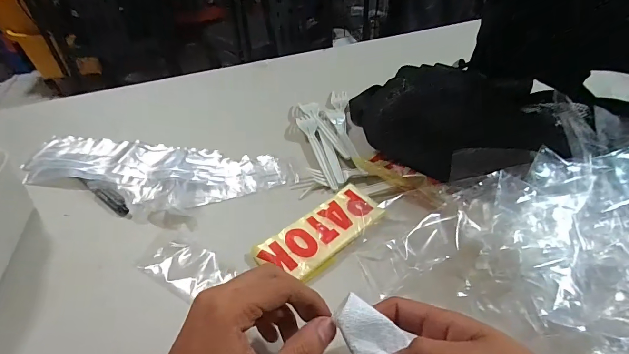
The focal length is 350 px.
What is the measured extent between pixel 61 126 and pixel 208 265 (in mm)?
333

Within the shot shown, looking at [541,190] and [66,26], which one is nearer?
[541,190]

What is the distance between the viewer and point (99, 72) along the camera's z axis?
5.612 ft

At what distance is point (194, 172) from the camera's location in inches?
16.13

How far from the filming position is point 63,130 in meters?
0.480

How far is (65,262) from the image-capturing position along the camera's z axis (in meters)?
0.328

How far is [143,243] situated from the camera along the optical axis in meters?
0.341

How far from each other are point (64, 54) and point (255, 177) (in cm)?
170.0

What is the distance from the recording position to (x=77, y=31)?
5.043 feet

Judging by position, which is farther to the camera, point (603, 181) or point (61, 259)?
point (61, 259)

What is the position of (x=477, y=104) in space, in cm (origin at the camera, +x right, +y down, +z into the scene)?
(18.6, -8.3, 39.7)

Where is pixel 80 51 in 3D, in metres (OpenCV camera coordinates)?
(-1.076, -0.579, 1.601)

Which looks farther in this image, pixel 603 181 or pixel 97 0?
pixel 97 0

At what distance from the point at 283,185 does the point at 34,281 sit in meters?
0.249

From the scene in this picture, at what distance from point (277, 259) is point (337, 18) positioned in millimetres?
1634

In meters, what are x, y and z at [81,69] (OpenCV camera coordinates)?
(-1.104, -0.507, 1.645)

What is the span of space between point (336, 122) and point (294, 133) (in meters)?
0.058

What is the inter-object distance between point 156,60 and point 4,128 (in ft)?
5.179

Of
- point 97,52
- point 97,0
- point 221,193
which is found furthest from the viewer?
point 97,52

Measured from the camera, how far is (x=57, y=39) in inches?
60.65

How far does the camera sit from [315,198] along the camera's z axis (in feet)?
1.253

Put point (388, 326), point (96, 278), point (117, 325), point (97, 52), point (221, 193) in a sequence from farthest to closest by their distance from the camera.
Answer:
point (97, 52) → point (221, 193) → point (96, 278) → point (117, 325) → point (388, 326)

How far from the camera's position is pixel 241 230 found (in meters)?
0.356
